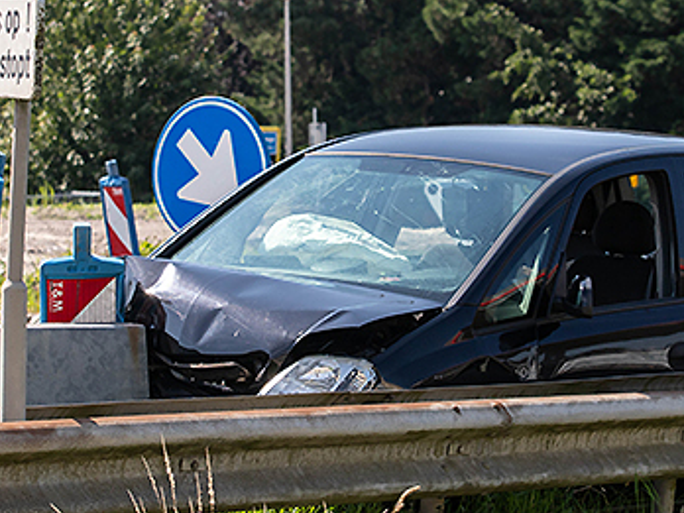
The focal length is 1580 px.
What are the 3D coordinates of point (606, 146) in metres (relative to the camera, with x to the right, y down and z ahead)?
(1.00, -0.42, 5.90)

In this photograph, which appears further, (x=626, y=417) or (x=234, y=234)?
(x=234, y=234)

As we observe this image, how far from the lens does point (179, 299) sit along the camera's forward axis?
564 centimetres

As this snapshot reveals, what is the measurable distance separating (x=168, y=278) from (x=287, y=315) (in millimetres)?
783

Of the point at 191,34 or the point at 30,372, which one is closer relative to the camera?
the point at 30,372

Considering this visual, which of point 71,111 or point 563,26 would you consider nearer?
point 71,111

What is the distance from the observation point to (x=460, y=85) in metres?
66.3

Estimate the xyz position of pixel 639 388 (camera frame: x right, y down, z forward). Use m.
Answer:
(0.96, 0.43, 5.06)

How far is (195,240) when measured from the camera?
251 inches

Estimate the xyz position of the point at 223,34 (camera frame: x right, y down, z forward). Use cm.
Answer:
(-582, -1092, 7779)

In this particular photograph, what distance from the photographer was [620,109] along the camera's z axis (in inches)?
2398

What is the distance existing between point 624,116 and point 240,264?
56842 millimetres

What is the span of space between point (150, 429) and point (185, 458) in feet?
0.46

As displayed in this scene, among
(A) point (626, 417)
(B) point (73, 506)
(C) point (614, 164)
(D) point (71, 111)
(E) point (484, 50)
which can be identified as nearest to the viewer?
(B) point (73, 506)

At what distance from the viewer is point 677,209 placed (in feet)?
19.1

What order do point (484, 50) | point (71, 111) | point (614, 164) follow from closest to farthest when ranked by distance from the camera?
point (614, 164) → point (71, 111) → point (484, 50)

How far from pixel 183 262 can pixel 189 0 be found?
2062 inches

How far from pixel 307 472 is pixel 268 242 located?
1.83 metres

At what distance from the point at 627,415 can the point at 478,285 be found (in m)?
0.71

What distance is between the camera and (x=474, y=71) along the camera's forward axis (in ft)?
223

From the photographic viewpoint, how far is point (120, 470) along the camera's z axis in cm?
405

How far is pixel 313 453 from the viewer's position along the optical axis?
4.30 m

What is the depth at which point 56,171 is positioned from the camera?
2095 inches
